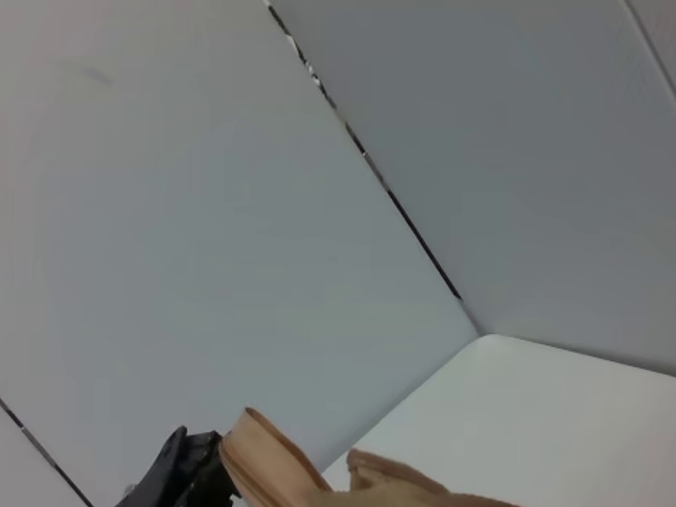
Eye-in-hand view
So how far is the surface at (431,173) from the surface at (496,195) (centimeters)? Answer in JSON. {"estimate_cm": 8.4}
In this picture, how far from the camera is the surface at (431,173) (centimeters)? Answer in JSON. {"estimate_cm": 74.9}
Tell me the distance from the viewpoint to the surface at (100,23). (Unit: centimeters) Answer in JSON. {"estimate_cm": 75.6}
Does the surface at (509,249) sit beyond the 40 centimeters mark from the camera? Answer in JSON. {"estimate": true}
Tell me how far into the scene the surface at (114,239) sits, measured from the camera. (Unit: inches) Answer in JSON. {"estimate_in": 30.5}
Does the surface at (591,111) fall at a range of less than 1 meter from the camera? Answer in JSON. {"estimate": true}
